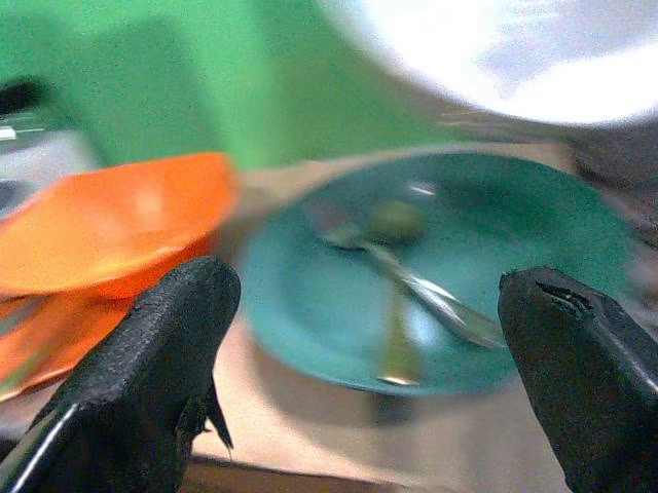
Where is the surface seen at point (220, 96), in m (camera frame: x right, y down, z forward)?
(-0.115, -0.156, 0.429)

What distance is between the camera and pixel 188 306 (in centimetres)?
7.4

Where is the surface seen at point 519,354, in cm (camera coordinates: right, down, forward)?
(4.0, 2.3, 9.0)

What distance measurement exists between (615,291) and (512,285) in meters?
0.125

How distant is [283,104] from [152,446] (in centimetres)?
40.0

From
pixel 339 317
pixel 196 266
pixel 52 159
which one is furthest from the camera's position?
pixel 52 159

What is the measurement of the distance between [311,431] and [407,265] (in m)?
0.114

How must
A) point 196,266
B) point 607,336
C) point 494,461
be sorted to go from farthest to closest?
point 494,461, point 196,266, point 607,336

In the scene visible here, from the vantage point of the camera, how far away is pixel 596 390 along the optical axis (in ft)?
0.213

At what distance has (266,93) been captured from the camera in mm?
419

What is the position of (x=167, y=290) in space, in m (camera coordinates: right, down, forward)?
(-0.030, 0.008, 0.076)

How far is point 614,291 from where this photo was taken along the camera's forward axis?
0.603ft

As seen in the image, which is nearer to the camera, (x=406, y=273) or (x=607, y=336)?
(x=607, y=336)

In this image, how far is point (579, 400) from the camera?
0.069 m

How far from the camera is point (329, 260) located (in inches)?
10.92

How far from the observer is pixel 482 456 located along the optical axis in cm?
16.8

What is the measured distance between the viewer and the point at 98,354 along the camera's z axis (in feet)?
0.203

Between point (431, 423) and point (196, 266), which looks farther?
point (431, 423)

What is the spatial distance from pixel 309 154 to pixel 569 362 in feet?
1.318

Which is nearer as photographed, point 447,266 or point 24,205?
point 447,266

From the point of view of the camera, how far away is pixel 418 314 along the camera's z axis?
22.8 centimetres

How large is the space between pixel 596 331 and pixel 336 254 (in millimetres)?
218
